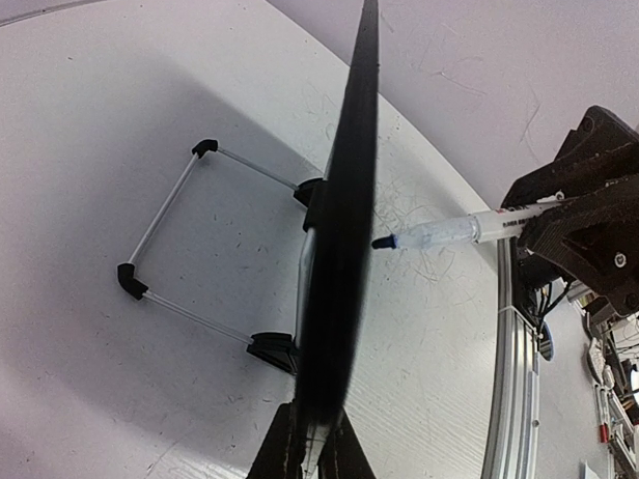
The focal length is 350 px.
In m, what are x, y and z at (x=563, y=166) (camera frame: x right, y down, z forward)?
(0.098, -0.029, 0.117)

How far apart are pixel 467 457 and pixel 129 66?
54.8 centimetres

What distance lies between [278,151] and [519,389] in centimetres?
43.2

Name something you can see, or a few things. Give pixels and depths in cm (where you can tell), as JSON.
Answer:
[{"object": "board", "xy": [349, 190]}, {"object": "wire stand", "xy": [167, 216]}, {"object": "marker", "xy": [447, 233], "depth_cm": 11.1}]

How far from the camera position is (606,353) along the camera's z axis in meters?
0.698

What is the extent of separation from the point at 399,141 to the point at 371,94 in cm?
54.0

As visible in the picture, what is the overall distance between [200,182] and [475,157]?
1.922ft

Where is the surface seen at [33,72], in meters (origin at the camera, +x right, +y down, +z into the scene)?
(-0.272, -0.159, 0.234)

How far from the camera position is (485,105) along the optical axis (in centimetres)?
60.6

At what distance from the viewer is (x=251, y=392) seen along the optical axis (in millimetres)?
227

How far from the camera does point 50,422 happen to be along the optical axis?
14.2 centimetres

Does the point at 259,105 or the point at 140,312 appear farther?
the point at 259,105

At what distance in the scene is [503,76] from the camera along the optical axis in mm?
560

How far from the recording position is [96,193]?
22.9 centimetres

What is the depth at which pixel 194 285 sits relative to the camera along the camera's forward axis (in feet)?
0.801

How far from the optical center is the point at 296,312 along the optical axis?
0.928 feet

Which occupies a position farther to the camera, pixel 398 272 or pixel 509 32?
pixel 509 32

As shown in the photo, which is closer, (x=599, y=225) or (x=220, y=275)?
(x=599, y=225)
